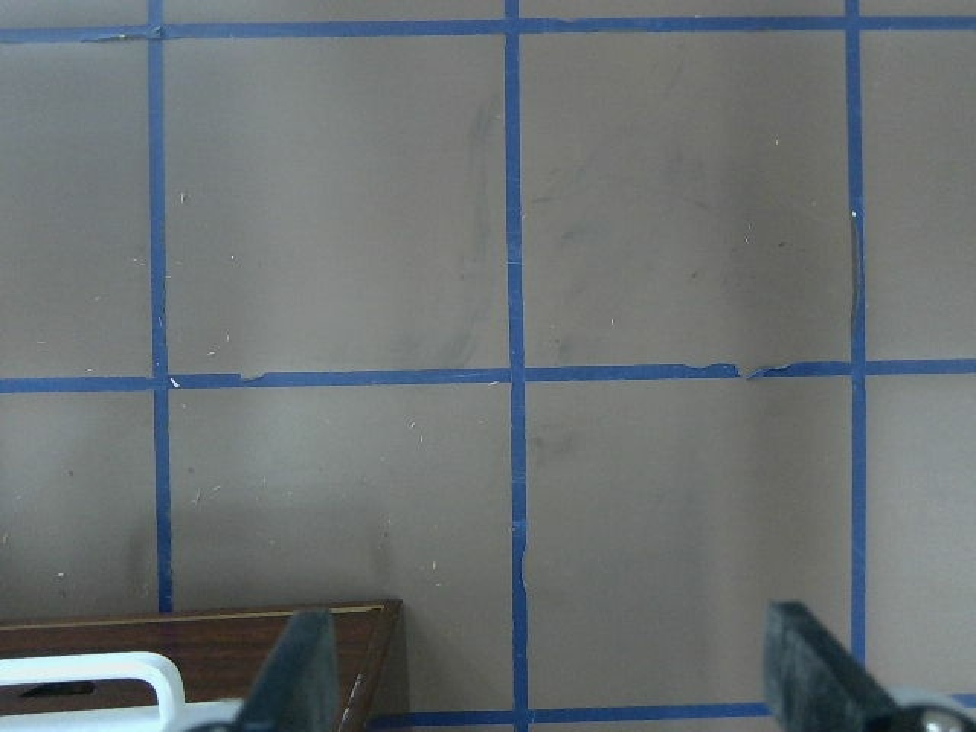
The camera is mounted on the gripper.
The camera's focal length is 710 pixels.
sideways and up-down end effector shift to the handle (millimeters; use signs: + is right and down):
[-187, 113]
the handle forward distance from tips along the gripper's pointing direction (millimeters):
183
